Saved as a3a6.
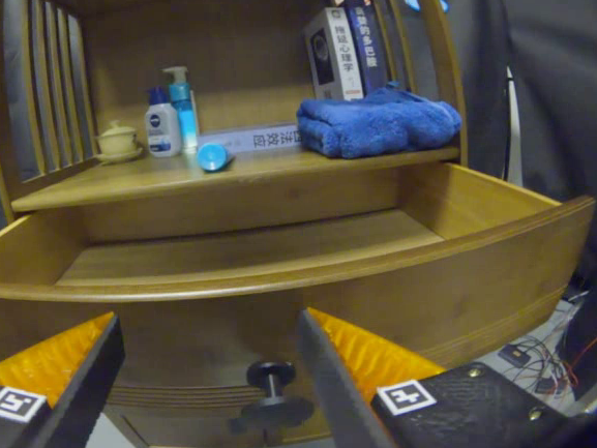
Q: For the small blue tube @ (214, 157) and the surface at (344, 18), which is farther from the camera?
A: surface at (344, 18)
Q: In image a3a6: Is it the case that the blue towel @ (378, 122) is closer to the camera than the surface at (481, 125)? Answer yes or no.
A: Yes
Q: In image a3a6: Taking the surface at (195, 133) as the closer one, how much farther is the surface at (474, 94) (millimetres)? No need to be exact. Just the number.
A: 240
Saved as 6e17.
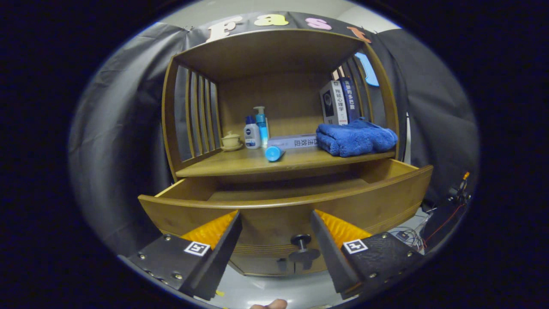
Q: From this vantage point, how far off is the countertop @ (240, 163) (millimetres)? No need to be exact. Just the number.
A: 300
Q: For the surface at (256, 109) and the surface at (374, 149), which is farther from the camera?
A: surface at (256, 109)
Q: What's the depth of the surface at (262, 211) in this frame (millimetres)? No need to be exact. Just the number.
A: 143
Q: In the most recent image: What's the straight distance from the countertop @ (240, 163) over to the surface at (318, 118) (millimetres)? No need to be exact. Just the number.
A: 422
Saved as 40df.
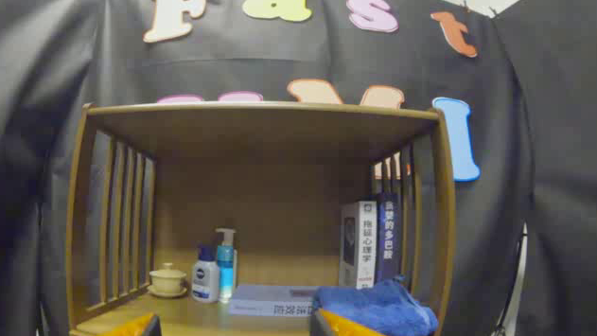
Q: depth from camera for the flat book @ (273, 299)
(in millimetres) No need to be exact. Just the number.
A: 520
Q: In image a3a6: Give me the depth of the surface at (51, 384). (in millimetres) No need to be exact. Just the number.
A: 72
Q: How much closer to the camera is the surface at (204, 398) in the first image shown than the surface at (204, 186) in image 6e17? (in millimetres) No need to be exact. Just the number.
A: 186
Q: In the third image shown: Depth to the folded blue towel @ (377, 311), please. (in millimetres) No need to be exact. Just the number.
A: 389
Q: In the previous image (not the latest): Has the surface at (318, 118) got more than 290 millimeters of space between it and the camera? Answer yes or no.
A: Yes
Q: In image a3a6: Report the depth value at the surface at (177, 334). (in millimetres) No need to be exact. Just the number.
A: 146
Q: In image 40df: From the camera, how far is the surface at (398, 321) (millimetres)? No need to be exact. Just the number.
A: 347
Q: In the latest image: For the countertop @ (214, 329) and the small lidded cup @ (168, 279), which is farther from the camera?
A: small lidded cup
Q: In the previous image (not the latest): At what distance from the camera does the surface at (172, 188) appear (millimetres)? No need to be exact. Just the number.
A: 219
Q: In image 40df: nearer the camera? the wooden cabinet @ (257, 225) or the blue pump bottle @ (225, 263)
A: blue pump bottle
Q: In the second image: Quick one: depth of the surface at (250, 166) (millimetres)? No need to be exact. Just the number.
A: 270
